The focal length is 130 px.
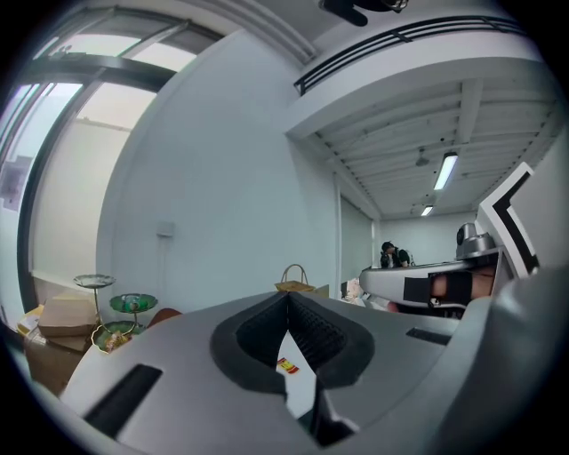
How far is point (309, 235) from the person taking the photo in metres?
1.414

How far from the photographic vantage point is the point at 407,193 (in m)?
2.642

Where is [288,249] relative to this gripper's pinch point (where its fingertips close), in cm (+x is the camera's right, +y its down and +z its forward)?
(0.9, 15.2, 106.7)

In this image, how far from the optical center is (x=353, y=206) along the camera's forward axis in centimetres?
293.9

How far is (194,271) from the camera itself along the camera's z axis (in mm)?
654

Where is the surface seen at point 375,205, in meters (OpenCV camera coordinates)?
(2.751, -0.633, 3.688)

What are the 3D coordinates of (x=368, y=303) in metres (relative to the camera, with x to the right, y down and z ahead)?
(1.496, 1.418, 2.032)

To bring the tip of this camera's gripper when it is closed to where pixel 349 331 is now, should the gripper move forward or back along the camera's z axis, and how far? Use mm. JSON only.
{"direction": "back", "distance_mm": 57}

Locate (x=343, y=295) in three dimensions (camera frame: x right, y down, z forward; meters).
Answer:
(1.174, 1.434, 2.467)

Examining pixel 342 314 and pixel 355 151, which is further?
pixel 355 151

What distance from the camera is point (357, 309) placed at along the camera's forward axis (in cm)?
7.3

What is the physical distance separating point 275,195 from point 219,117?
77.1cm

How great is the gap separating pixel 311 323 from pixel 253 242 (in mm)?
906

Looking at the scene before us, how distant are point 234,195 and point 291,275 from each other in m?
0.808

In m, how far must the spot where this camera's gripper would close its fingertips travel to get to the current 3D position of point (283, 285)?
0.706

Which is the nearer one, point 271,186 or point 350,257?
point 271,186

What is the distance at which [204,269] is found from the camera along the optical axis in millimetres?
697

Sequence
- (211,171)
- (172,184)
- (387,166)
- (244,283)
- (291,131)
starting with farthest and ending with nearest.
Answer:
(387,166) → (291,131) → (244,283) → (211,171) → (172,184)

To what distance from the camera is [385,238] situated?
438.2 cm

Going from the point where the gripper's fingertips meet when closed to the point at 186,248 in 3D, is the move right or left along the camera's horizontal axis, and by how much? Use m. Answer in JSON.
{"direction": "left", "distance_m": 0.565}

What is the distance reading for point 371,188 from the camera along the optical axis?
2828 mm

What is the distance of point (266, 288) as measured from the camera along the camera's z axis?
977 mm

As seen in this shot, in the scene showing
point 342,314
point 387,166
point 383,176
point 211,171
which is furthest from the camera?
point 383,176

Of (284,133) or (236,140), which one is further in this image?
(284,133)

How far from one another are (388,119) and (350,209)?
1.932 m

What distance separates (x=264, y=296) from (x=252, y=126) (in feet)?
4.321

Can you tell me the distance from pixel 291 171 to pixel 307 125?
1.661 feet
